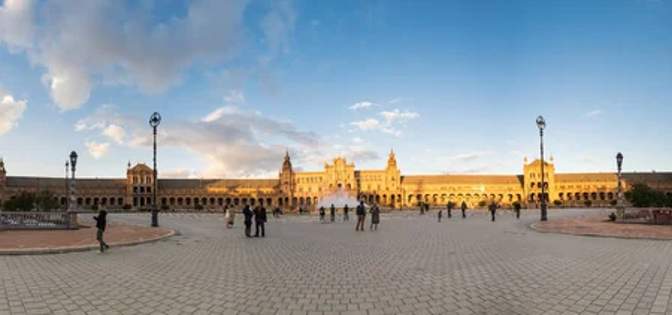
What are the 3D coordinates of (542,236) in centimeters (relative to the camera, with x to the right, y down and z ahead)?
(977, 377, 1869)

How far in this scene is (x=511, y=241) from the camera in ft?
54.4

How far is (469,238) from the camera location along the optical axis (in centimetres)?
1793

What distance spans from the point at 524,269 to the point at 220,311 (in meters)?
7.49

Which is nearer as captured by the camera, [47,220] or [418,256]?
[418,256]

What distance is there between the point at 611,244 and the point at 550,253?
483cm

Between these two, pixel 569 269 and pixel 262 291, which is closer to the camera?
pixel 262 291

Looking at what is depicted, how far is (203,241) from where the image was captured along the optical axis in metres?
17.2

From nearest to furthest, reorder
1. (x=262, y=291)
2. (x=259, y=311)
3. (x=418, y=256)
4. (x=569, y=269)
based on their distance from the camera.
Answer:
(x=259, y=311)
(x=262, y=291)
(x=569, y=269)
(x=418, y=256)

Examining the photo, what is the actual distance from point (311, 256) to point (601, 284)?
24.7 ft

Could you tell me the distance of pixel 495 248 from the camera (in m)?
14.0

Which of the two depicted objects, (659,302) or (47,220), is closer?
(659,302)

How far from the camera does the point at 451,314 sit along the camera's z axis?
19.5 ft

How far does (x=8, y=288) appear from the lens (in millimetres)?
7571

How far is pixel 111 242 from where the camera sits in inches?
612

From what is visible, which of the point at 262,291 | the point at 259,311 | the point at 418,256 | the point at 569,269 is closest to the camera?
the point at 259,311

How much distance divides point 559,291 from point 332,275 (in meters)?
4.59

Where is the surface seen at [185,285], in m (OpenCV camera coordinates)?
(-3.08, 2.64, 7.95)

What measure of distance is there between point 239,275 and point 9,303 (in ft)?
13.7

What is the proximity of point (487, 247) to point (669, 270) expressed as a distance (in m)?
5.46

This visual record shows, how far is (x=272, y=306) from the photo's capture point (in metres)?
6.35

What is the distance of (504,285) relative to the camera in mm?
7927

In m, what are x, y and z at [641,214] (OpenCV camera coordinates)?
(22.12, 4.16, 28.79)
